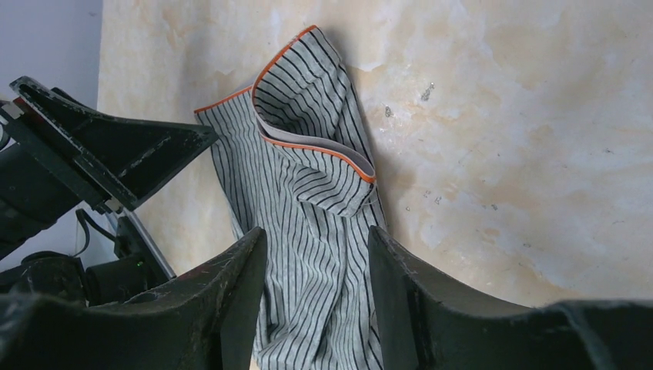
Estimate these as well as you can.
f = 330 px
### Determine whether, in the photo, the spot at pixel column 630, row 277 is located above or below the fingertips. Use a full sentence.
In the photo, the spot at pixel column 630, row 277 is below the fingertips.

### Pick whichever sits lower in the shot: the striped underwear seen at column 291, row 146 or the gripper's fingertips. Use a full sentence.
The gripper's fingertips are lower in the shot.

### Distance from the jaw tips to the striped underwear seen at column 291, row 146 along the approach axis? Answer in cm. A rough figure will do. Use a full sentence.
Looking down the gripper's axis, the fingertips are behind the striped underwear seen at column 291, row 146 by 7 cm.

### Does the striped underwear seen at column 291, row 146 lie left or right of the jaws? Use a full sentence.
Relative to my fingers, the striped underwear seen at column 291, row 146 is on my left.

